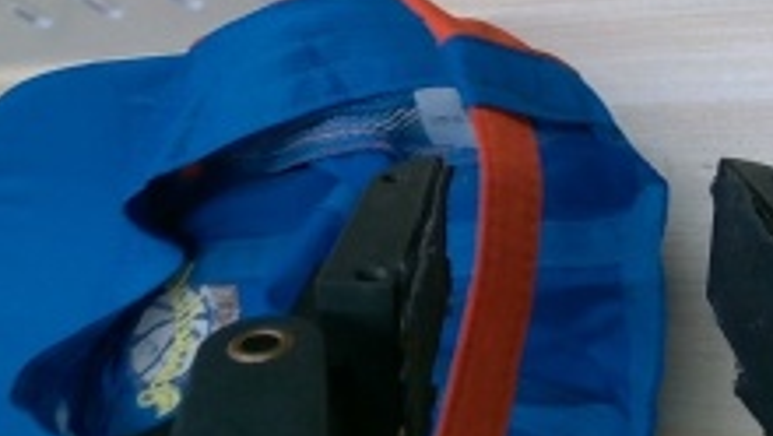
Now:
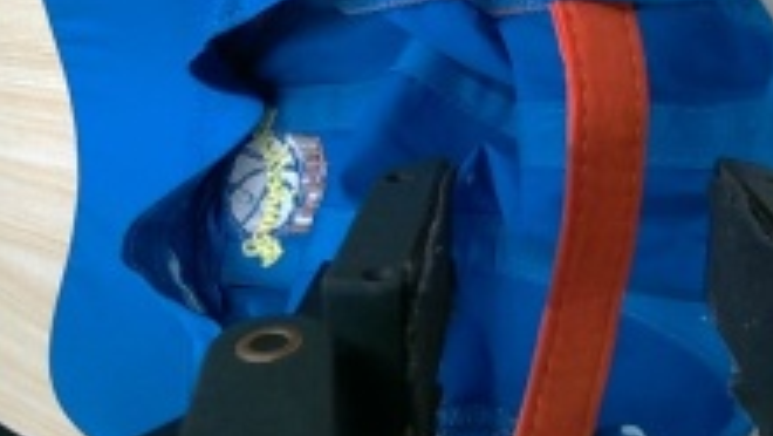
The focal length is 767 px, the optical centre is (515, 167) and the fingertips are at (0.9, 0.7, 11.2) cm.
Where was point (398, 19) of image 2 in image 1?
[328, 166]
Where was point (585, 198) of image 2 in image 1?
[493, 255]
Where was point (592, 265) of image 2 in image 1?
[498, 314]
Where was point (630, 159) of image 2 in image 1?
[530, 231]
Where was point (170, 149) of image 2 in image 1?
[80, 294]
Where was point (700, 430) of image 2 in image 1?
out of view
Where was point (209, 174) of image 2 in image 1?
[116, 321]
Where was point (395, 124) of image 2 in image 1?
[317, 252]
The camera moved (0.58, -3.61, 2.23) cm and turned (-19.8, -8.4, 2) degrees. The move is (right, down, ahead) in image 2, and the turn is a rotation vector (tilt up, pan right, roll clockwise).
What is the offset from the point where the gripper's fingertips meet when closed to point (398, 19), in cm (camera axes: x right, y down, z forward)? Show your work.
Match in image 1: (328, 166)
Lens distortion: small
Corrected for the turn = (328, 166) rotated by (19.8, 8.4, -2) degrees = (432, -102)
Disparity in y = -102 - 19 = -121 px
Pixels from centre = -102 - 167 = -269 px
Depth = (focal length * move down - pixels from centre * move ahead) / disparity = (767 * (-3.61) - (-269) * 2.23) / (-121) = (-2768.87 - (-599.87)) / (-121) = -2169 / (-121) = 17.9 cm
Right of the camera = (x - centre x) * depth / focal length = (398 - 515) * 17.9 / 767 = -2.7 cm
Down from the camera = (y - centre y) * depth / focal length = (19 - 167) * 17.9 / 767 = -3.5 cm
Offset = (right, down, depth) - fingertips = (-2.7, -3.5, 17.9) - (0.9, 0.7, 11.2) = (-3.6, -4.2, 6.7) cm
If I closed now, would that point be between the fingertips? no
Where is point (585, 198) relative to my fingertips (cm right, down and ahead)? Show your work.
Match in image 1: (493, 255)
Lens distortion: small
Corrected for the turn = (493, 255) rotated by (19.8, 8.4, -2) degrees = (606, -16)
Disparity in y = -16 - 198 = -214 px
Pixels from centre = -16 - 167 = -183 px
Depth = (focal length * move down - pixels from centre * move ahead) / disparity = (767 * (-3.61) - (-183) * 2.23) / (-214) = (-2768.87 - (-408.09)) / (-214) = -2360.78 / (-214) = 11.0 cm
Right of the camera = (x - centre x) * depth / focal length = (585 - 515) * 11.0 / 767 = 1.0 cm
Down from the camera = (y - centre y) * depth / focal length = (198 - 167) * 11.0 / 767 = 0.4 cm
Offset = (right, down, depth) - fingertips = (1.0, 0.4, 11.0) - (0.9, 0.7, 11.2) = (0.1, -0.3, -0.2) cm
If I closed now, would that point be between the fingertips? yes
